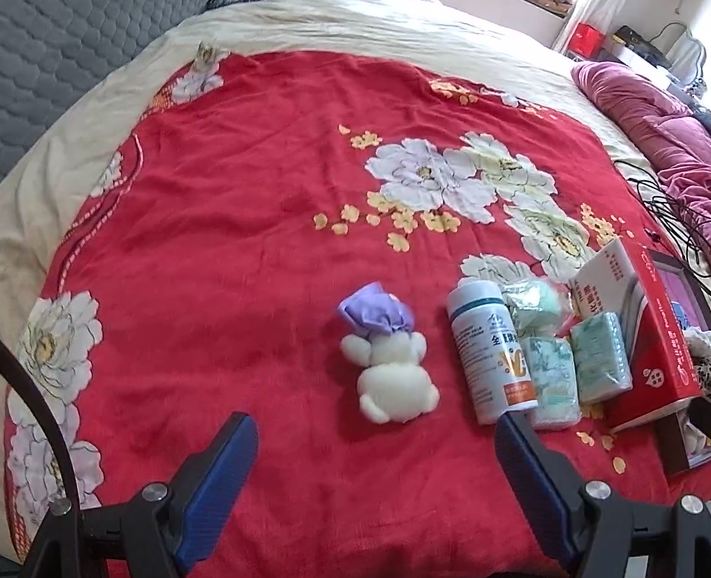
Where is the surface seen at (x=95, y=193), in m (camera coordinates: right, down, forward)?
(-0.292, -0.112, 0.320)

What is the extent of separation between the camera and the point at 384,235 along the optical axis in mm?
344

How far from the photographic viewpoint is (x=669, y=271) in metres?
0.42

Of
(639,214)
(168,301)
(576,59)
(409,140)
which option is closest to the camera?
(168,301)

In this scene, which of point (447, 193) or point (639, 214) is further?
point (639, 214)

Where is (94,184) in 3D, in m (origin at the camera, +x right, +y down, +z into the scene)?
(-0.303, -0.127, 0.329)

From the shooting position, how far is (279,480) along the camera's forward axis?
0.20 meters

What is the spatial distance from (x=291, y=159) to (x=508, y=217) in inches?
10.37

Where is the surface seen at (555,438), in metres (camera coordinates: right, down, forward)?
(0.164, 0.121, 0.247)

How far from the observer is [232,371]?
24.2 centimetres

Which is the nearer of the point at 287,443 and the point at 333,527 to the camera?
the point at 333,527

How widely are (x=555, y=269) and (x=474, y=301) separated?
160mm

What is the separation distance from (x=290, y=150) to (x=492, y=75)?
26.10 inches

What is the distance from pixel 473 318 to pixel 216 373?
194mm

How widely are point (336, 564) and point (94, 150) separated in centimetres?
52.3

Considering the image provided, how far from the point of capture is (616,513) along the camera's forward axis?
0.06m

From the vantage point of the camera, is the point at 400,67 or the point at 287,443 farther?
the point at 400,67

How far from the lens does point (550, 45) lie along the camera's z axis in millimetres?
2246

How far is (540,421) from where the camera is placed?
247 mm

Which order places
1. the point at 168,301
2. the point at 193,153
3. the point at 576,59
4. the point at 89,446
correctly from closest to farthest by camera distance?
the point at 89,446, the point at 168,301, the point at 193,153, the point at 576,59

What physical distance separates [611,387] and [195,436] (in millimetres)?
334

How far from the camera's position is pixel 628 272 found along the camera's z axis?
0.908ft

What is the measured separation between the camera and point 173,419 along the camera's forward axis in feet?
0.70
